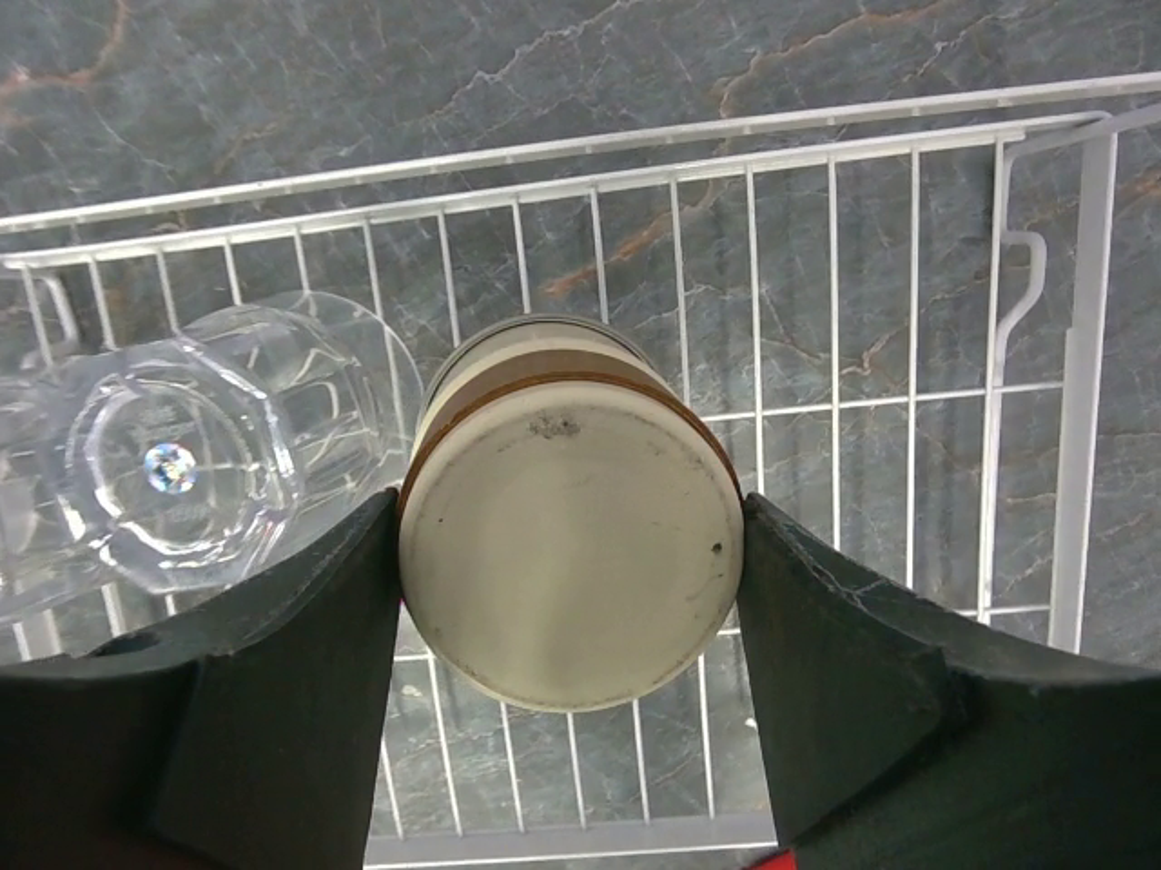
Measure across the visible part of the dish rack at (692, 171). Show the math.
Physical size ≈ 38.9 cm
Opposite edges: (89, 205), (1100, 360)
Size in pixels = √((1100 - 89)² + (360 - 205)²) = 1023 px
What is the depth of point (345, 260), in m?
0.294
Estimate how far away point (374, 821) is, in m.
0.353
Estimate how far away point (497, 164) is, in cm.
28.2
